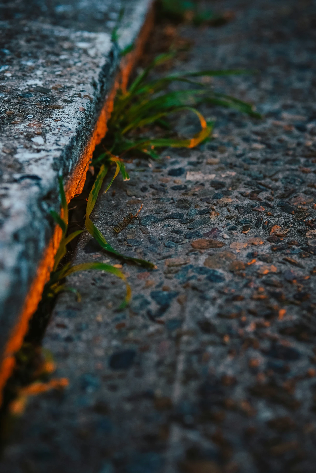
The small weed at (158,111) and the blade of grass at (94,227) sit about 0.118 m from each other.
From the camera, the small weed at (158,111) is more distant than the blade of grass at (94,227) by 0.087 m.
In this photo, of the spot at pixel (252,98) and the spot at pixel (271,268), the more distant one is the spot at pixel (252,98).
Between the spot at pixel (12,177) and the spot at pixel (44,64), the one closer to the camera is the spot at pixel (12,177).
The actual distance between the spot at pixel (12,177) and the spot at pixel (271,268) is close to 0.115 m.
